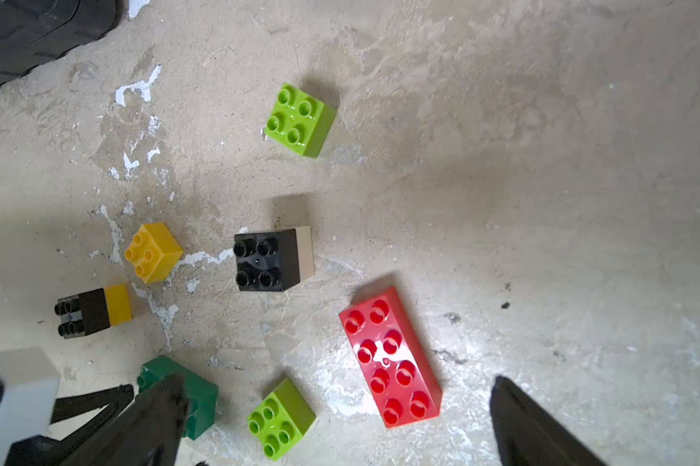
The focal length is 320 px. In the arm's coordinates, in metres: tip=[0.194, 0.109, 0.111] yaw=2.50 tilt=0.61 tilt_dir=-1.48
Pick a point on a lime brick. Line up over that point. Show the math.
Lime brick: at (299, 123)
Spot straight below the gripper: (402, 308)
Offset right in the picture: about -0.061 m
Offset up in the picture: about 0.098 m
Picture right, in the arm's axes = (cos(yaw), sin(yaw)) = (cos(2.50), sin(2.50)) = (-0.801, 0.598)
Picture up, in the arm's axes = (-sin(yaw), cos(yaw)) = (-0.598, -0.801)
Move = offset right * picture right + offset up * picture up = -0.061 * (-0.801, 0.598) + 0.098 * (-0.598, -0.801) = (-0.010, -0.115) m
Goal = tip + move = (0.194, 0.109) + (-0.010, -0.115) = (0.184, -0.006) m
Length of the move = sqrt((-0.010)^2 + (-0.115)^2) = 0.115 m
Lined up before moving (within 0.02 m)? 0.115 >= 0.02, so no
